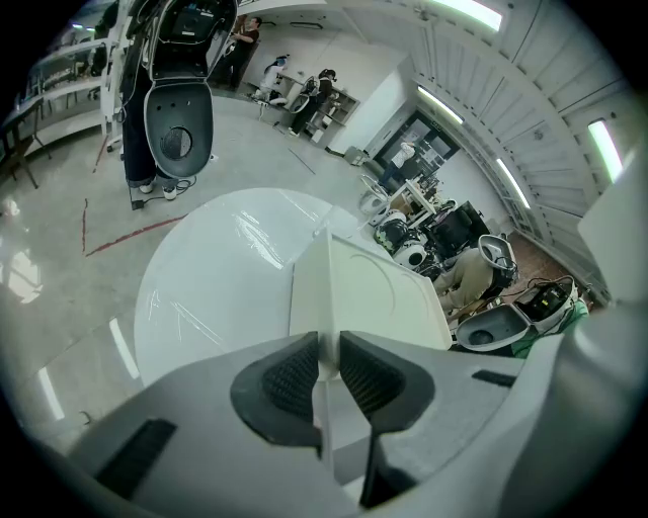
Operator: What depth does the camera see the box @ (365, 294) at, in inches? Just the number.
Robot: 5.8
